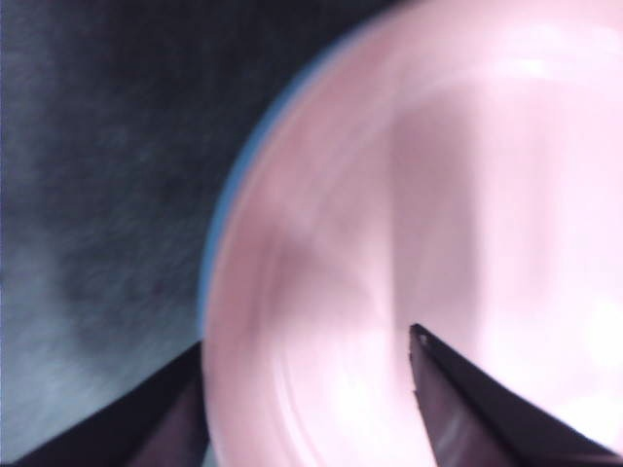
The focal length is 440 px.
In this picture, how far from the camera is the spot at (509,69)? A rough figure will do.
It's roughly 6 inches from the lens.
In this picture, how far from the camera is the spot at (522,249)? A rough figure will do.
It's roughly 6 inches from the lens.
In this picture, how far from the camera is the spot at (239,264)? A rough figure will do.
It's roughly 5 inches from the lens.
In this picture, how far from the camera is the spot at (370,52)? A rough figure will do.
It's roughly 6 inches from the lens.
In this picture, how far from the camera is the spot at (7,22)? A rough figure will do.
It's roughly 5 inches from the lens.
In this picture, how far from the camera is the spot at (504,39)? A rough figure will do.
It's roughly 6 inches from the lens.
